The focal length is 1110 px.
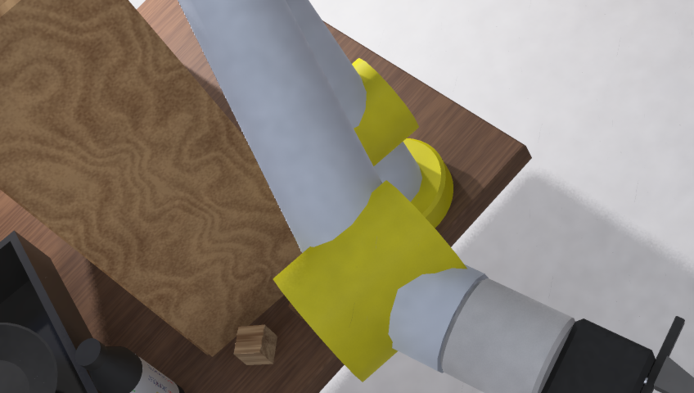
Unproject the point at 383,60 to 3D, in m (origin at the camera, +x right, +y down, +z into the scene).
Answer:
(0.045, -0.167, 1.375)

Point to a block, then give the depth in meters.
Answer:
(255, 345), 1.195 meters

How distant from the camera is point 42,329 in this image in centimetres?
136.8

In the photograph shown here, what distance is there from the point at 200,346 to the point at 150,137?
1.009 ft

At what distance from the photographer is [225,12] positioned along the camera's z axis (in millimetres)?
803

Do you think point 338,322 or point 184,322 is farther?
point 184,322

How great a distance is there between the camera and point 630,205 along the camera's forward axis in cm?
186.6

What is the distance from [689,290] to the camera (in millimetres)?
1750

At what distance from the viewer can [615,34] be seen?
2.06m

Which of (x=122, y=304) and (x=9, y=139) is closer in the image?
(x=9, y=139)

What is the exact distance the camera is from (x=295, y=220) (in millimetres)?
768

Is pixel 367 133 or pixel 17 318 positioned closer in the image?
pixel 367 133

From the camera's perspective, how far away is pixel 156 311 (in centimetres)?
115.6

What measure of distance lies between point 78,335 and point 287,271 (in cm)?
60.6

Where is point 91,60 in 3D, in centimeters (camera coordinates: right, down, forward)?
(-21.4, -11.4, 93.0)

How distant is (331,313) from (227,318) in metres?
0.52

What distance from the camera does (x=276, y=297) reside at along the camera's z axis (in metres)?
1.25

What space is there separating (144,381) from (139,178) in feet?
0.81
